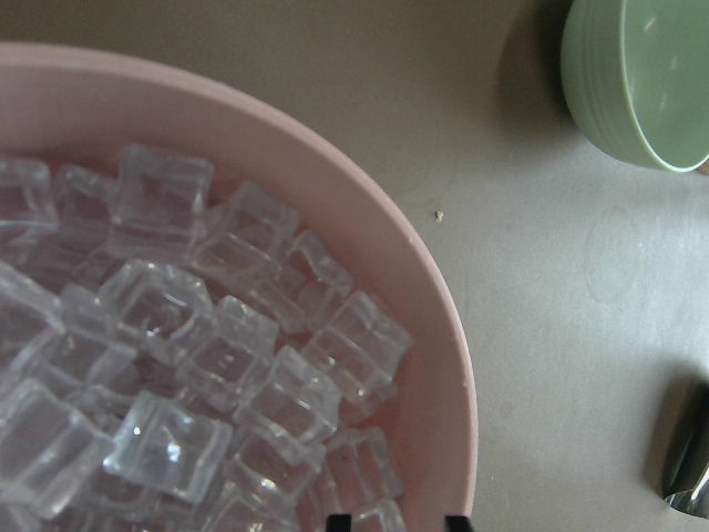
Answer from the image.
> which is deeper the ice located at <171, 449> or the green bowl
green bowl
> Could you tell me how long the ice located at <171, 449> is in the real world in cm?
2.9
